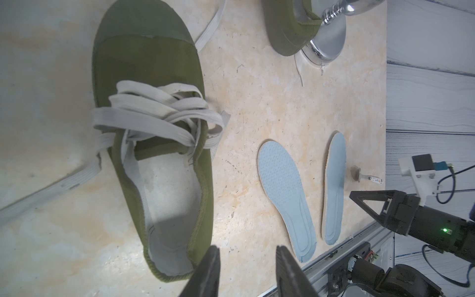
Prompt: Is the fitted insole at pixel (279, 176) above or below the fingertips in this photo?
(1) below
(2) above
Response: (2) above

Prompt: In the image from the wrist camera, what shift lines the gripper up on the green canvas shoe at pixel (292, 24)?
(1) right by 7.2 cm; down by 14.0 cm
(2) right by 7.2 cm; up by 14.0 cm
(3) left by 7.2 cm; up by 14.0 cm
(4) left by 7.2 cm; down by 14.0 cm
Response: (2) right by 7.2 cm; up by 14.0 cm

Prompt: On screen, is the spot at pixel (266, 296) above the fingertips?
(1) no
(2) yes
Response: (1) no

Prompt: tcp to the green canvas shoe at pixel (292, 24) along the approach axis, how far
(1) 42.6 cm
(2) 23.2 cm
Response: (2) 23.2 cm

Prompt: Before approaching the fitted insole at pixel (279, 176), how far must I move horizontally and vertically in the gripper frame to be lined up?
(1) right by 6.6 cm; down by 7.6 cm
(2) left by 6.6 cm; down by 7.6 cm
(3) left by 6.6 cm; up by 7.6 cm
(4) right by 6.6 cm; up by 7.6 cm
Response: (1) right by 6.6 cm; down by 7.6 cm

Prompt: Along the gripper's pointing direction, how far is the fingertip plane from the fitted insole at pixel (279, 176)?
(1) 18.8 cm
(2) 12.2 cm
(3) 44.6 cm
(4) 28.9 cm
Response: (1) 18.8 cm

